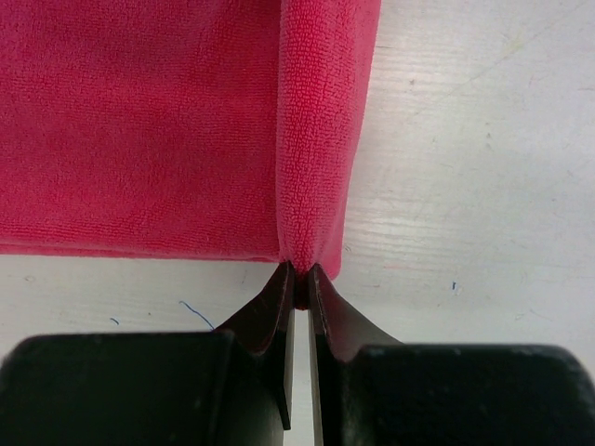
The z-distance from the camera to the spot at <417, 75> is 0.164 meters.
In camera coordinates, the spot at <412, 114> has a depth of 0.169 meters.
From the camera's viewpoint, the farther of the spot at <517, 407> and the spot at <388, 29> is the spot at <388, 29>.
The distance from the camera to the spot at <530, 44> is 0.161 meters.
The spot at <544, 160> lies at roughly 0.176 meters from the camera.
